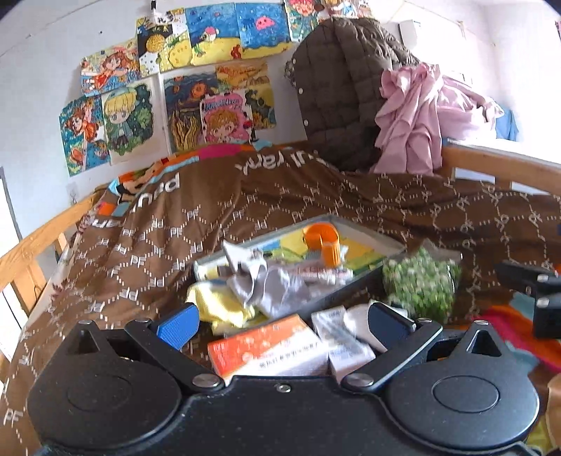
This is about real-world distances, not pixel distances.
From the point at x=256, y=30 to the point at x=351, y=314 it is 1.358 m.
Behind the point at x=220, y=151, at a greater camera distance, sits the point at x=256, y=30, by 0.143 m.
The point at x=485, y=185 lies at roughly 0.435 m from the camera.
